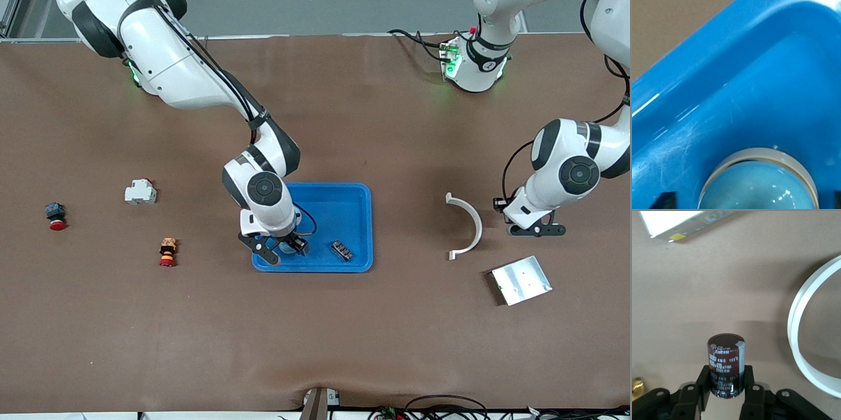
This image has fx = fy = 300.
Depth to the blue tray seen at (834, 6), please. A rough figure will do. Use a full sentence.
Answer:
The blue tray seen at (834, 6) has a depth from the camera of 119 mm.
Which one is closer up, the bell seen at (757, 205) or pixel (729, 165)? Use a full sentence.
Answer:
Checking the bell seen at (757, 205) against pixel (729, 165), the one with less depth is the bell seen at (757, 205).
How far from the blue tray seen at (834, 6) is the bell seen at (757, 205)? A rough figure will do. Use a full sentence.
Answer:
Going straight from the bell seen at (757, 205) to the blue tray seen at (834, 6) covers 94 mm.
How far apart, point to point, are pixel (697, 58) and pixel (706, 45)? A rough figure will do. Use a full sentence.
Answer:
The distance separating pixel (697, 58) and pixel (706, 45) is roughly 7 mm.
So how far away from us is pixel (706, 45) in this picture? A rough figure will do. Use a full sentence.
Answer:
From where the picture was taken, pixel (706, 45) is about 126 mm away.
Taking pixel (663, 99) as the reference, how far behind it is pixel (693, 193) in depth? A rough figure will do. Use a full sentence.
Answer:
The distance from the camera to pixel (693, 193) exceeds that to pixel (663, 99) by 37 mm.
whether pixel (830, 117) is farther from the viewer than pixel (697, 58)
Answer:
yep
From the camera, how far is pixel (789, 84)? A rough figure will do. Use a full sentence.
Answer:
The range from the camera to pixel (789, 84) is 156 mm.
